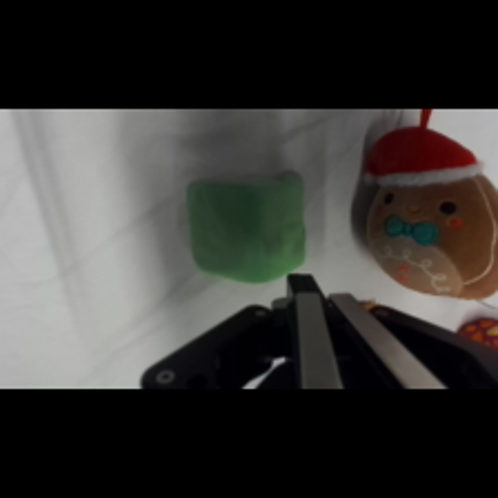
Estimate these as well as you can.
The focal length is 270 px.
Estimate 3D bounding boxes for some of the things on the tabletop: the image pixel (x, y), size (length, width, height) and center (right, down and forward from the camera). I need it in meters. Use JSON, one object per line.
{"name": "green cloth", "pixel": [243, 232], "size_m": [0.099, 0.082, 0.039], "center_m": [0.000, -0.017, 0.228]}

